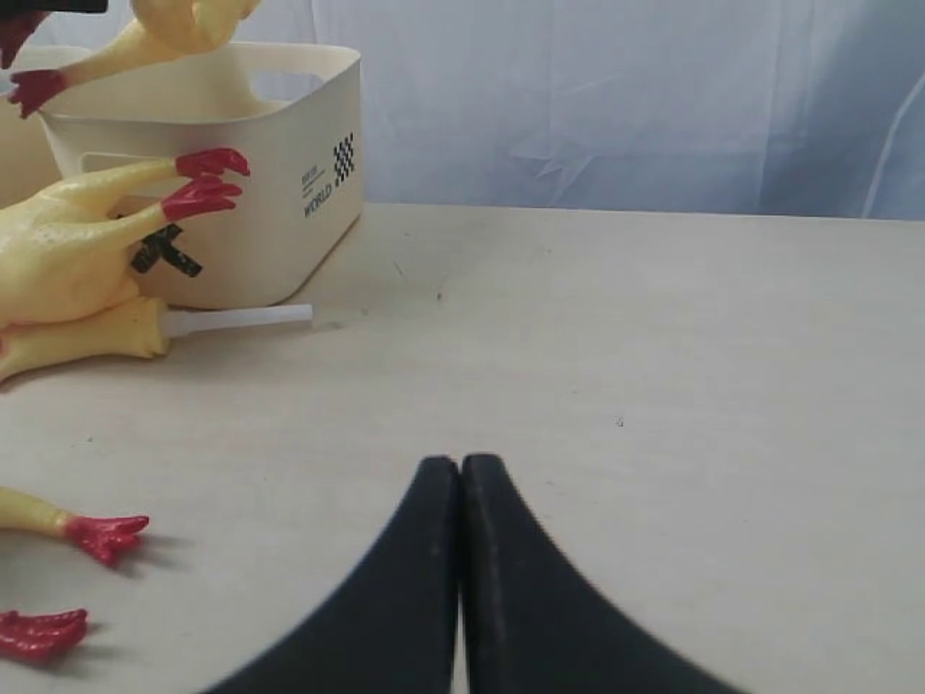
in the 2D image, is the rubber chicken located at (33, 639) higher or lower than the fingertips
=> lower
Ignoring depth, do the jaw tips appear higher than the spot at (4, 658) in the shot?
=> yes
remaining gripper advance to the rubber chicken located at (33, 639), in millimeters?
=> about 126 mm
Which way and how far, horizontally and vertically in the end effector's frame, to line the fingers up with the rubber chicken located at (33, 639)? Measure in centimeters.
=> 17.0 cm to the left, then 15.2 cm down
